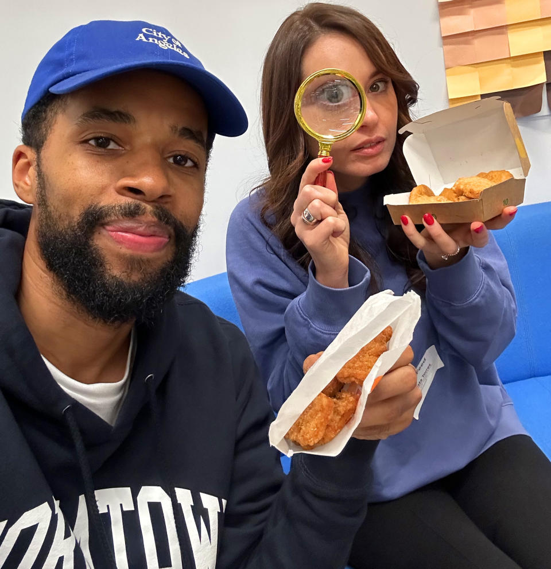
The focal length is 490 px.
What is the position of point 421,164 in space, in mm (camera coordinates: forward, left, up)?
(1540, -464, 381)

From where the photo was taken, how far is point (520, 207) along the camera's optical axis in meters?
2.48

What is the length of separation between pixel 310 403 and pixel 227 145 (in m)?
2.03

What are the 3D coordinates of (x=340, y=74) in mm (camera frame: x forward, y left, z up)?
(1227, -163, 531)

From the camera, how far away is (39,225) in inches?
41.2

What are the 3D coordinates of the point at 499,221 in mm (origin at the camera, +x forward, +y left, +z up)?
(1280, -590, 165)

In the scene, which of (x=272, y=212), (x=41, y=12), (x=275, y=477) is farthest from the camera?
(x=41, y=12)

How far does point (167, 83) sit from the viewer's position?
42.4 inches

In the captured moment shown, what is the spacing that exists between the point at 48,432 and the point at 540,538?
4.13 ft

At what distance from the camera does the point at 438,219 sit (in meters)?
1.28

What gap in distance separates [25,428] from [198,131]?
75 cm

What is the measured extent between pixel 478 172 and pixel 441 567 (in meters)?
1.15

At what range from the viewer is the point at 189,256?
117 cm

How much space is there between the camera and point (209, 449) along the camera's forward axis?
1160mm

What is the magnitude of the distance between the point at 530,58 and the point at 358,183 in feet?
5.08

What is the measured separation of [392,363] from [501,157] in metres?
0.94

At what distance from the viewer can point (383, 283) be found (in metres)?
1.54

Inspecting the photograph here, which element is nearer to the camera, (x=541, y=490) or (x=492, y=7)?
(x=541, y=490)

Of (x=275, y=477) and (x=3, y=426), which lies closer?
(x=3, y=426)

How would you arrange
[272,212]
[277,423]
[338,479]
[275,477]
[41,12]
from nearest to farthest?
[277,423]
[338,479]
[275,477]
[272,212]
[41,12]

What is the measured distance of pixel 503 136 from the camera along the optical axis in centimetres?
147

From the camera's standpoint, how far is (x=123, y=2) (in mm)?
2418

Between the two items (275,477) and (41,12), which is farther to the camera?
(41,12)
